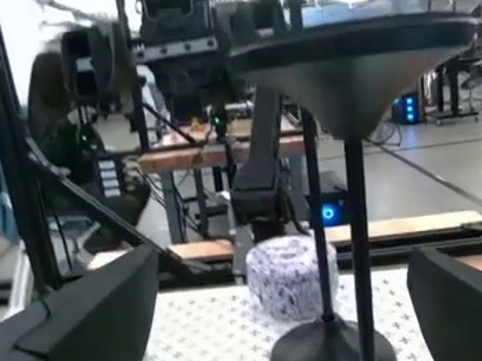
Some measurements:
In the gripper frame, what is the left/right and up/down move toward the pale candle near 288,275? 1.6 centimeters to the right / 9.4 centimeters down
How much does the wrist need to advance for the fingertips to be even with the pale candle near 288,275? 14.7 centimeters
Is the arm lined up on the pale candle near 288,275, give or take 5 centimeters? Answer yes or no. no
